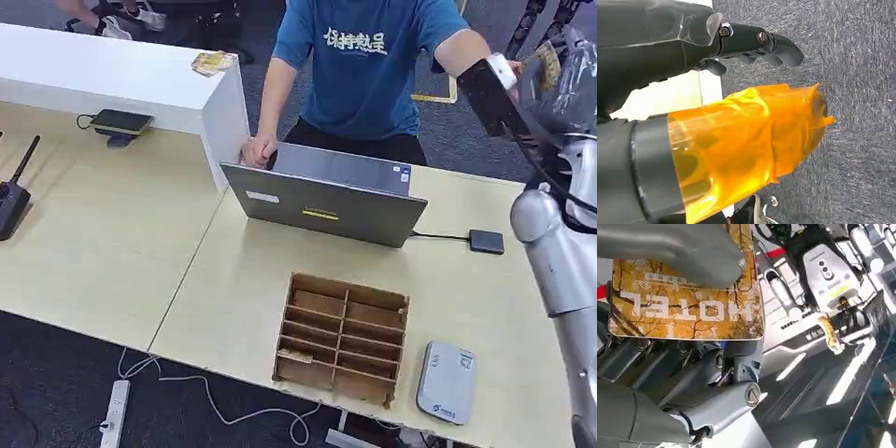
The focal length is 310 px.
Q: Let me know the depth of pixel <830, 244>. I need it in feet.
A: 6.2 ft
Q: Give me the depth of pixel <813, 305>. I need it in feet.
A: 6.4 ft
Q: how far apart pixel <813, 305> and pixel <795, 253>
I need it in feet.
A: 1.1 ft
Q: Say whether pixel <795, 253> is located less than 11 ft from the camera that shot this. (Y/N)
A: Y
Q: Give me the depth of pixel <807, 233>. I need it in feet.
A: 6.3 ft
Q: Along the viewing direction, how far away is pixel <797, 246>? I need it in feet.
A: 6.3 ft
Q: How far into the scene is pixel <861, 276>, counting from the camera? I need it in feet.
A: 6.3 ft
